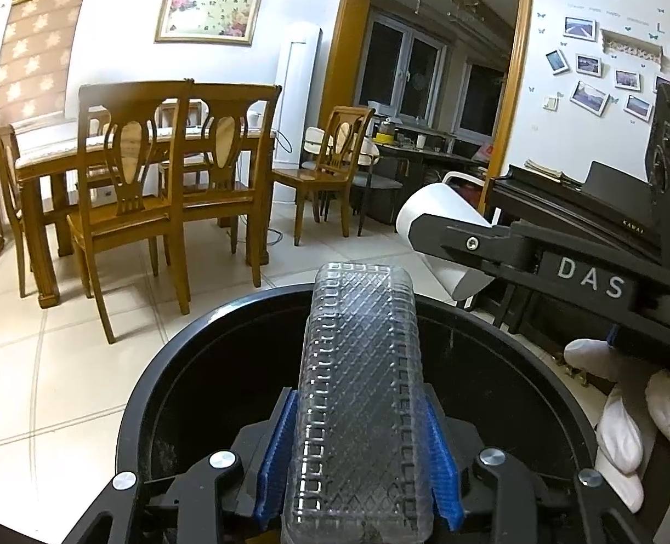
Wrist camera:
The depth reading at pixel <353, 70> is 322.0 centimeters.
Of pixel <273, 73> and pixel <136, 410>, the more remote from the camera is pixel <273, 73>.
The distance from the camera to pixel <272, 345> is 25.3 centimeters.
